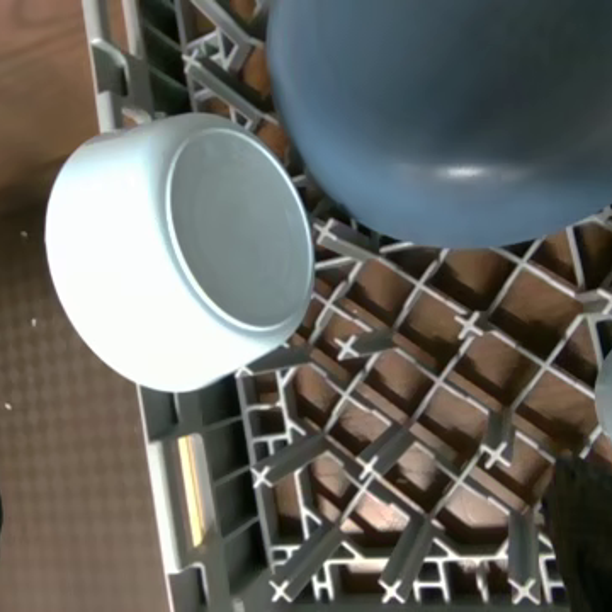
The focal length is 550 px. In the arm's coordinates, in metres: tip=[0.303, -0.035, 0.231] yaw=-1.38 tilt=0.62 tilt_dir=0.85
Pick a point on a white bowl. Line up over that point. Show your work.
White bowl: at (179, 252)
Going straight down, the gripper lands at: (447, 386)
Error right in the image ≈ -0.065 m
Error up in the image ≈ 0.056 m
Image right, in the arm's axes = (cos(yaw), sin(yaw)) = (cos(-1.38), sin(-1.38)) = (0.190, -0.982)
Image up, in the arm's axes = (-sin(yaw), cos(yaw)) = (0.982, 0.190)
Move = error right · image right + error up · image up = -0.065 · (0.190, -0.982) + 0.056 · (0.982, 0.190) = (0.043, 0.074) m
Goal = tip + move = (0.303, -0.035) + (0.043, 0.074) = (0.346, 0.039) m
Length of the move = √(0.043² + 0.074²) = 0.086 m
Lined up already (within 0.02 m)? 0.086 ≥ 0.02, so no
